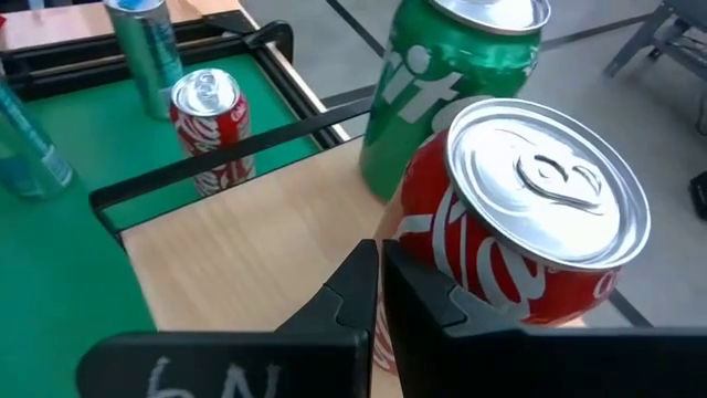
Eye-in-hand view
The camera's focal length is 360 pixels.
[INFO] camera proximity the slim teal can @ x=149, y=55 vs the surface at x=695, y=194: slim teal can @ x=149, y=55
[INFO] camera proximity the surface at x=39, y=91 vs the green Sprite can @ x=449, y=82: green Sprite can @ x=449, y=82
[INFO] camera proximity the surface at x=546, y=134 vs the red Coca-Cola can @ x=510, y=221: red Coca-Cola can @ x=510, y=221
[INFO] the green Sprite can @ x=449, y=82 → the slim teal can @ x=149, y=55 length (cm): 34
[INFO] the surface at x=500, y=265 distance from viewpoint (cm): 9
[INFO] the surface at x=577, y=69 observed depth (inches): 91
